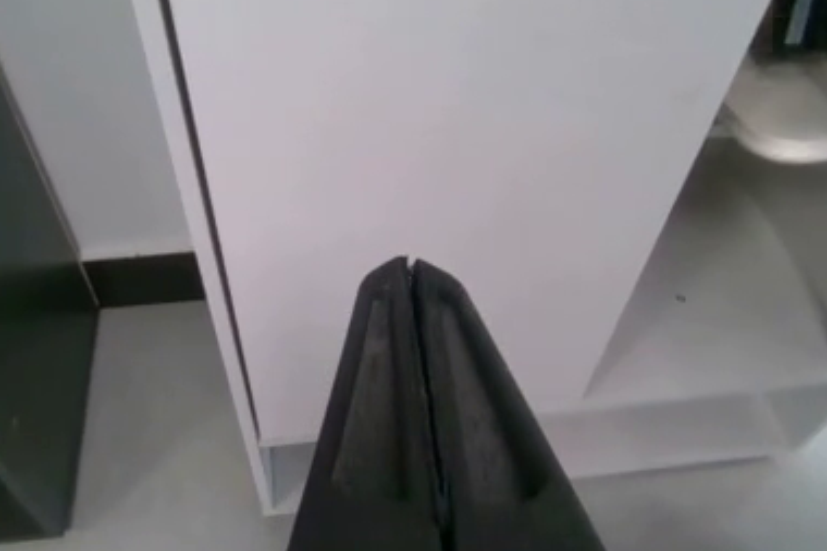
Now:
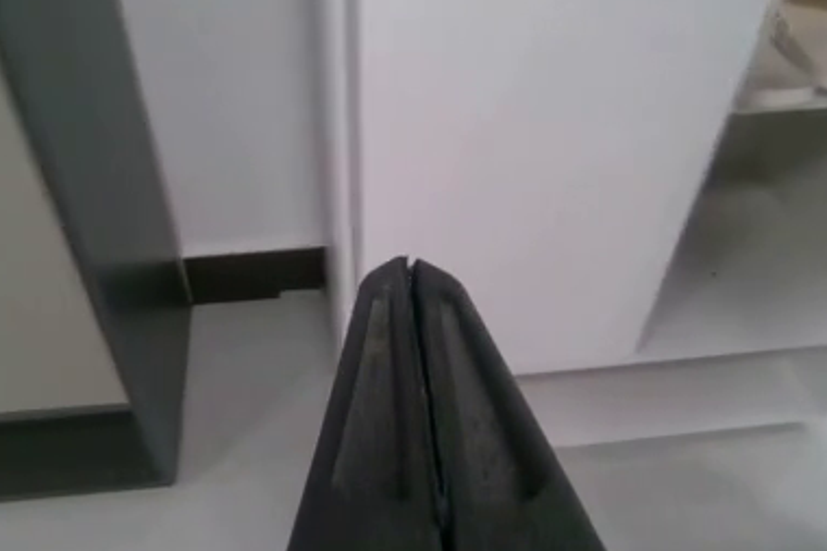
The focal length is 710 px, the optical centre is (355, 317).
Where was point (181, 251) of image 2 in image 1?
[79, 254]
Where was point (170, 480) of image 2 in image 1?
[61, 527]
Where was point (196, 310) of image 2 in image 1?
[104, 314]
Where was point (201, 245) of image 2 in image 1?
[101, 247]
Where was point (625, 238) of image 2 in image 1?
[567, 290]
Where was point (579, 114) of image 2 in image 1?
[501, 157]
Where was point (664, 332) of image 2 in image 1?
[621, 371]
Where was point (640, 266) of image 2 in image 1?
[587, 318]
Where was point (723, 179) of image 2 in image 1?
[703, 179]
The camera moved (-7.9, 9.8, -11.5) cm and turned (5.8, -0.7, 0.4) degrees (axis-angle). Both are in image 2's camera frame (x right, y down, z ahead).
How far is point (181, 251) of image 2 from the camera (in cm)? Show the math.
In image 1: (79, 254)
Lens distortion: small
Corrected for the turn = (79, 254) rotated by (-5.8, 0.7, -0.4) degrees = (90, 328)
Shift in x = 90 - 181 = -91 px
Pixels from centre = 90 - 355 = -265 px
Depth = (focal length · move right - pixels from centre · move ahead) / shift = (710 · (-7.9) - (-265) · (-11.5)) / (-91) = (-5609 - 3047.5) / (-91) = -8656.5 / (-91) = 95.1 cm
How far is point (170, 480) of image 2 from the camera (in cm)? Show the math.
In image 1: (61, 527)
Lens distortion: small
Corrected for the turn = (61, 527) rotated by (-5.8, 0.7, -0.4) degrees = (62, 609)
Shift in y = 609 - 480 = 129 px
Pixels from centre = 609 - 317 = 292 px
Depth = (focal length · move down - pixels from centre · move ahead) / shift = (710 · 9.8 - 292 · (-11.5)) / 129 = (6958 - (-3358)) / 129 = 10316 / 129 = 80.0 cm
